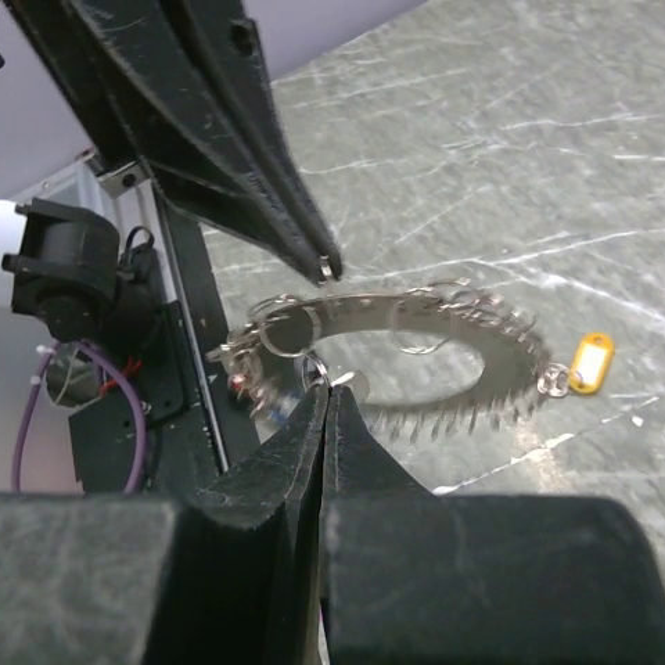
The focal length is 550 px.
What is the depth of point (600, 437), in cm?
36.3
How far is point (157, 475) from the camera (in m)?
0.442
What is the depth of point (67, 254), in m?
0.393
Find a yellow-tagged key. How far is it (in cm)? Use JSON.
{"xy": [595, 352], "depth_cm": 38.5}
